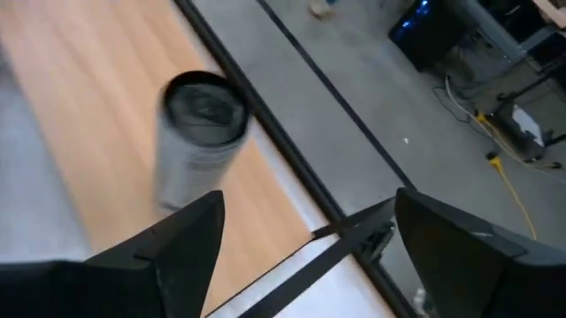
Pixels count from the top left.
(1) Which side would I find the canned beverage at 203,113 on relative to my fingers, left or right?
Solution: left
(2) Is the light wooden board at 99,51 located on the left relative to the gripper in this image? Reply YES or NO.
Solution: YES
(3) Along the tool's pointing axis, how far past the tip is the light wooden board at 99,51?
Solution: 259 millimeters
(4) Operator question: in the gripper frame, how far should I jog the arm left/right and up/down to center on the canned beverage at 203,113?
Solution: left by 57 millimeters; up by 21 millimeters
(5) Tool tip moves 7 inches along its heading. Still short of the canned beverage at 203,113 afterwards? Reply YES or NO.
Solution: NO
